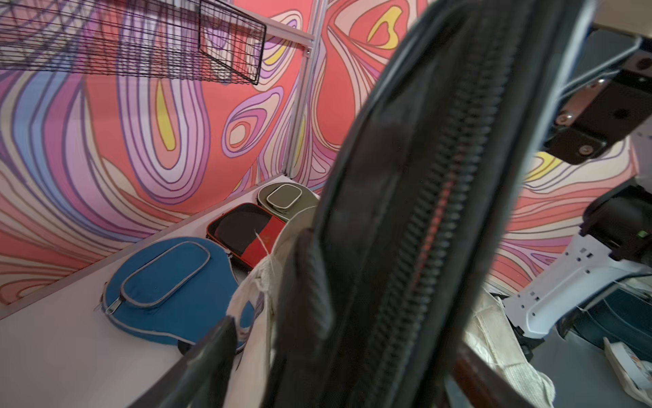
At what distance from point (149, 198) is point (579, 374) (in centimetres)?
110.9

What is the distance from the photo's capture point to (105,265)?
0.466 m

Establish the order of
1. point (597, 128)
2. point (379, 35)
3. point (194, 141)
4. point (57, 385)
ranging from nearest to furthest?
point (597, 128)
point (57, 385)
point (194, 141)
point (379, 35)

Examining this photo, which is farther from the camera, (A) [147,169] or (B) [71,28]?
(A) [147,169]

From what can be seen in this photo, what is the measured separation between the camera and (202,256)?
48.8 centimetres

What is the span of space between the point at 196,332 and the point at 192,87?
46.6 centimetres

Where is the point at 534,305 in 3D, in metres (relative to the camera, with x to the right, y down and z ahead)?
(0.361, 0.171, 0.396)

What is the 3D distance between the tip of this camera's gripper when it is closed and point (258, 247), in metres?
0.499

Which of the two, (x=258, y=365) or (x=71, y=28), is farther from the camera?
(x=71, y=28)

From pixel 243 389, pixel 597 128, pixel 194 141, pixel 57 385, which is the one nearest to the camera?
pixel 243 389

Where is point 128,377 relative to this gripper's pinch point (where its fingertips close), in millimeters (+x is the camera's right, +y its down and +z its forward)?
(-290, 191, 237)

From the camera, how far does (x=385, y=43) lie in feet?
2.177

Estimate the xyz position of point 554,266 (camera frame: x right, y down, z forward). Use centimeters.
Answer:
(38.5, 10.5, 38.5)

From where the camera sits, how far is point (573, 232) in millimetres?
613

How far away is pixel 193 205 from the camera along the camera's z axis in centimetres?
63.3

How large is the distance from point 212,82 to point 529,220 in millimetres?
914

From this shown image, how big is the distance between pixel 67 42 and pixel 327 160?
681 millimetres

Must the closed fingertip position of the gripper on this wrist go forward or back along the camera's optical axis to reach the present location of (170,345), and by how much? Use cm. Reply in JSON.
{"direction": "forward", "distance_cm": 28.3}

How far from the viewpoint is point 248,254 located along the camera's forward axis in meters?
0.536

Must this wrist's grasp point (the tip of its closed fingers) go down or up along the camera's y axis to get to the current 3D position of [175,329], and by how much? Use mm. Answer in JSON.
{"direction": "down", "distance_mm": 150}

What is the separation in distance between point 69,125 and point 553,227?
1.083 metres

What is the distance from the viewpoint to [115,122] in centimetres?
40.7

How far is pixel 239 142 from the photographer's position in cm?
69.9

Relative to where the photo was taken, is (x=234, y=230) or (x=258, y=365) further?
(x=234, y=230)

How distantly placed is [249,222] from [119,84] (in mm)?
365

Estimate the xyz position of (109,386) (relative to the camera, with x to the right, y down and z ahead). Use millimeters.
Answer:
(-306, 243, 319)

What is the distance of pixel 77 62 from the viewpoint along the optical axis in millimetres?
332
